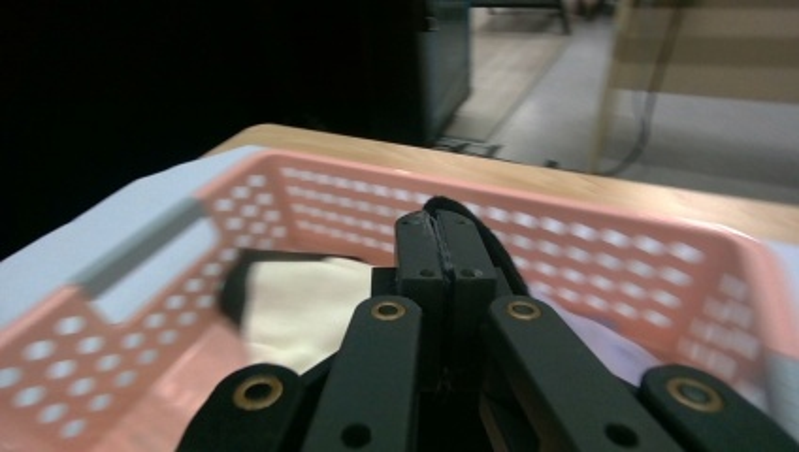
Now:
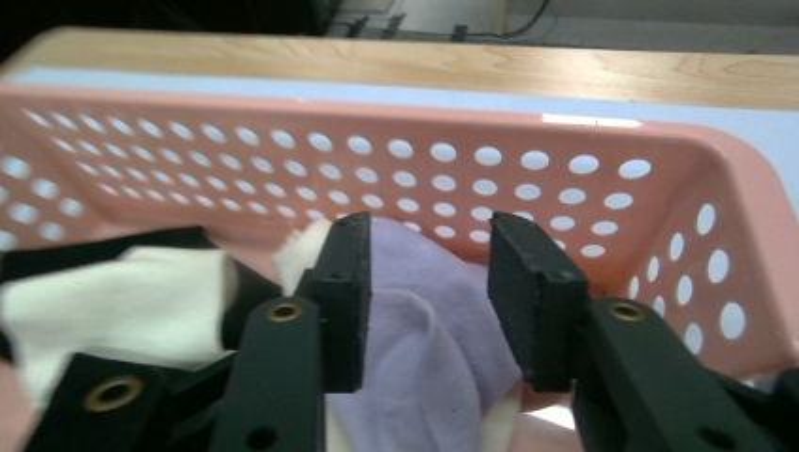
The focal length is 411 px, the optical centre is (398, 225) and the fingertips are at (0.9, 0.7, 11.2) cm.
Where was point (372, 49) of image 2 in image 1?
[489, 165]
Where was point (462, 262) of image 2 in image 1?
[569, 312]
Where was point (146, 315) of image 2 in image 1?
[331, 298]
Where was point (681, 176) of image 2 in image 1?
[718, 261]
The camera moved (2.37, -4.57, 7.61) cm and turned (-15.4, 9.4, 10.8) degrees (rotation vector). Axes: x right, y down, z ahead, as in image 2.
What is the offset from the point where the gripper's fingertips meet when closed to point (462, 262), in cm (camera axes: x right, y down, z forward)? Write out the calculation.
Same point in image 1: (569, 312)
Lens distortion: small
Corrected for the turn = (569, 312) rotated by (15.4, -9.4, -10.8) degrees = (495, 174)
Shift in y = 174 - 262 = -88 px
Pixels from centre = 174 - 225 = -51 px
Depth = (focal length · move down - pixels from centre · move ahead) / shift = (411 · (-4.57) - (-51) · 7.61) / (-88) = (-1878.27 - (-388.11)) / (-88) = -1490.16 / (-88) = 16.9 cm
Right of the camera = (x - centre x) · depth / focal length = (462 - 398) · 16.9 / 411 = 2.6 cm
Down from the camera = (y - centre y) · depth / focal length = (262 - 225) · 16.9 / 411 = 1.5 cm
Offset = (right, down, depth) - fingertips = (2.6, 1.5, 16.9) - (0.9, 0.7, 11.2) = (1.7, 0.8, 5.7) cm
Would the fingertips close on that exact spot? no
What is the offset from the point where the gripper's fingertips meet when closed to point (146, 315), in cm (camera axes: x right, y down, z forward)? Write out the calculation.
Same point in image 1: (331, 298)
Lens distortion: small
Corrected for the turn = (331, 298) rotated by (15.4, -9.4, -10.8) degrees = (266, 206)
Shift in x = 266 - 146 = 120 px
Pixels from centre = 266 - 398 = -132 px
Depth = (focal length · move right - pixels from centre · move ahead) / shift = (411 · 2.37 - (-132) · 7.61) / 120 = (974.07 - (-1004.52)) / 120 = 1978.59 / 120 = 16.5 cm
Right of the camera = (x - centre x) · depth / focal length = (146 - 398) · 16.5 / 411 = -10.1 cm
Down from the camera = (y - centre y) · depth / focal length = (315 - 225) · 16.5 / 411 = 3.6 cm
Offset = (right, down, depth) - fingertips = (-10.1, 3.6, 16.5) - (0.9, 0.7, 11.2) = (-11.0, 2.9, 5.3) cm
Would the fingertips close on that exact spot? no
